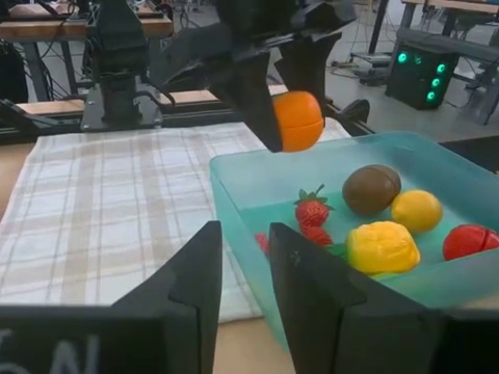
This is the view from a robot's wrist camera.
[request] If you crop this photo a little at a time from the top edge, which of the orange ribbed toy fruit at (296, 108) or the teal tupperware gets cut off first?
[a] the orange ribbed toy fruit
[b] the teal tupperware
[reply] [a]
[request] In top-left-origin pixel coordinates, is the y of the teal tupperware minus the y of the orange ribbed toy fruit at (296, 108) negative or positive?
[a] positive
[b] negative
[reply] [a]
